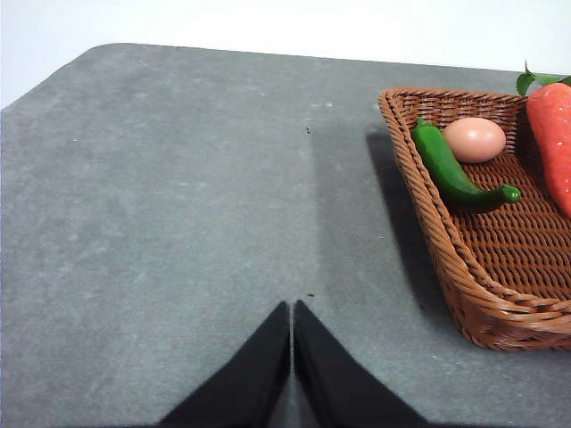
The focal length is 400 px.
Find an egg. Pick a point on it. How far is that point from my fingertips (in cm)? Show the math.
Where the fingertips would meet: at (295, 311), depth: about 12.3 cm
Egg: at (475, 138), depth: about 37.8 cm
Ahead = object depth - fingertip depth = 37.8 - 12.3 = 25.5 cm
Right of the fingertips: about 16.9 cm
Down from the fingertips: about -10.0 cm
Straight-line distance = sqrt(ahead^2 + right^2 + down^2) = sqrt(25.5^2 + 16.9^2 + (-10.0)^2) = 32.2 cm
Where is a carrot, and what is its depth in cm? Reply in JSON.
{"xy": [548, 107], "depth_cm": 37.2}
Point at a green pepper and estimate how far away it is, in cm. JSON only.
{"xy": [455, 185], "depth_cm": 33.2}
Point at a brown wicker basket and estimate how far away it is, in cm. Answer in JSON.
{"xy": [502, 260], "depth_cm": 29.0}
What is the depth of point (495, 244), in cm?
30.3
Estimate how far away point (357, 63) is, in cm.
66.3
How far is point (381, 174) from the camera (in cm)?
39.2
